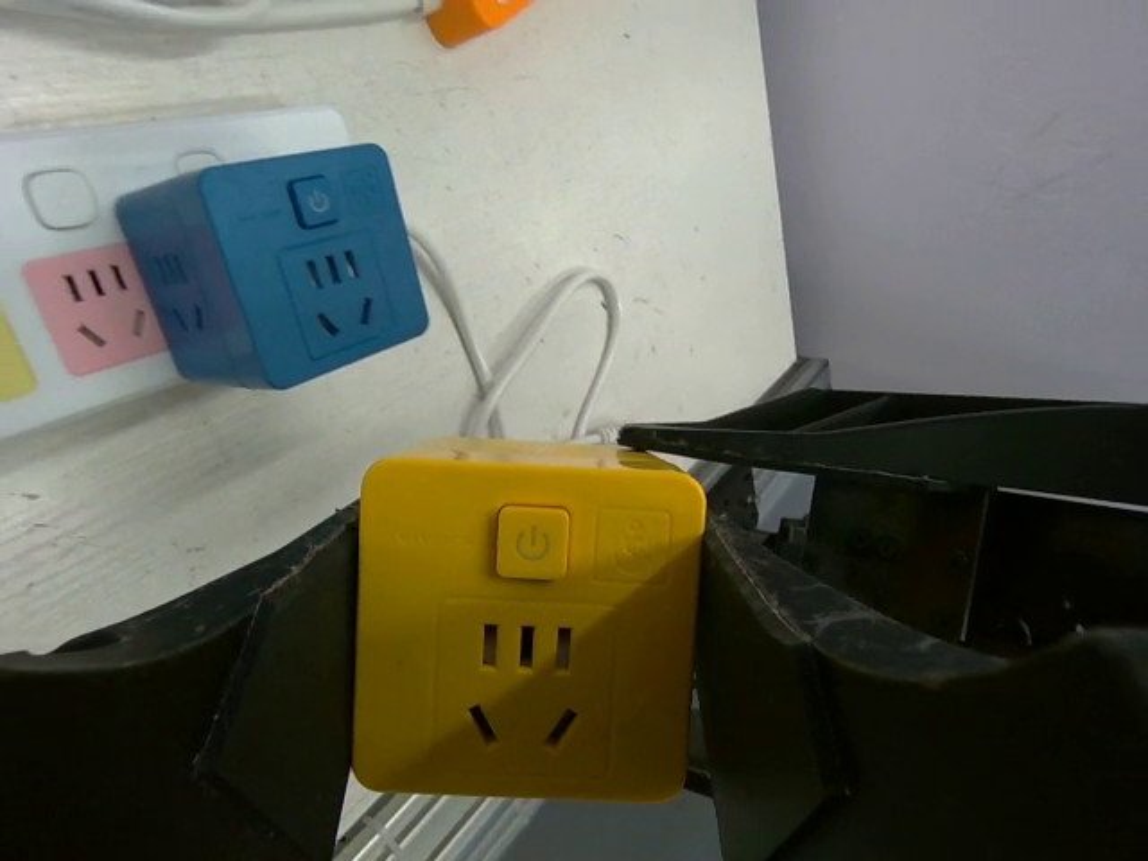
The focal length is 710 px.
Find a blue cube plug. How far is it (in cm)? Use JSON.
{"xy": [277, 260], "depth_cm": 18.6}
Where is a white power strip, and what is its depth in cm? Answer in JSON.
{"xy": [81, 341], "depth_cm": 20.4}
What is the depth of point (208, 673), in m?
0.073
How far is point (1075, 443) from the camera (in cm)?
13.9
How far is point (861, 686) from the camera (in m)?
0.060
